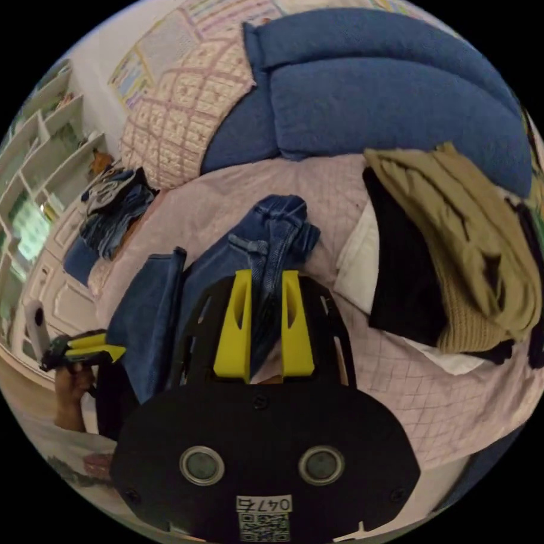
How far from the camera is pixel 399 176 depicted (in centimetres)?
29.3

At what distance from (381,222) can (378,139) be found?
469 millimetres

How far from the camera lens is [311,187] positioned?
1.836ft

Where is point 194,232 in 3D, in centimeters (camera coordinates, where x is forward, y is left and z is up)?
(65.3, 32.7, 16.8)

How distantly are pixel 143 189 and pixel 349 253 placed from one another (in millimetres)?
1562

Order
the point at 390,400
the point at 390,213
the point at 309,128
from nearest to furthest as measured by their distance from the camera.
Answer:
the point at 390,400 < the point at 390,213 < the point at 309,128

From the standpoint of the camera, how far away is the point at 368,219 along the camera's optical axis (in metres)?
0.38

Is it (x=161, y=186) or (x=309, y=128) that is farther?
(x=161, y=186)

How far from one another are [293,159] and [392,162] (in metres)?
0.55

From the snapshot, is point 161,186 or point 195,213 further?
point 161,186

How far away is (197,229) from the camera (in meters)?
0.66

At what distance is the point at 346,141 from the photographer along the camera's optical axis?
542mm

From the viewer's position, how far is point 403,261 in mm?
248

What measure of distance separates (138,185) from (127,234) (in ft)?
1.39

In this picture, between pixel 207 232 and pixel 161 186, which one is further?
pixel 161 186

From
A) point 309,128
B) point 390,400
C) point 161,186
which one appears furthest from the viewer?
point 161,186

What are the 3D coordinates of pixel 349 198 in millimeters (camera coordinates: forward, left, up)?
(478, -250, 237)

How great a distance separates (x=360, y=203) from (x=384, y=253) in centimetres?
23.6

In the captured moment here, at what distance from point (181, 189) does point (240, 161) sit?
50.7 centimetres

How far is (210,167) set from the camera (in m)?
0.91

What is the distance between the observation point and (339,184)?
0.53m

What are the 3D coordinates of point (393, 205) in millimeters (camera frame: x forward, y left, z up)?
(321, -292, 159)

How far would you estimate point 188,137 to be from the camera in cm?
73.9
